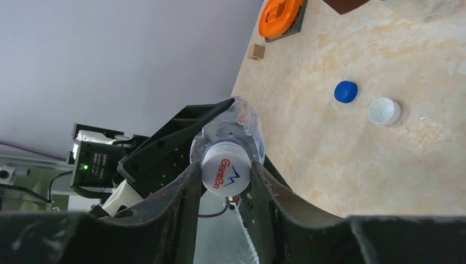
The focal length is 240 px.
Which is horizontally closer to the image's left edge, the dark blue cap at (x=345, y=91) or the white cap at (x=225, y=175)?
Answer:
the white cap
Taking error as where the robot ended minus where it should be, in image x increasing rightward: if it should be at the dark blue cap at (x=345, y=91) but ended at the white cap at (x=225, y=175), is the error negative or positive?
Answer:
negative
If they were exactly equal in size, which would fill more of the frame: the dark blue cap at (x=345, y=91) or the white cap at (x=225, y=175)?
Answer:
the white cap
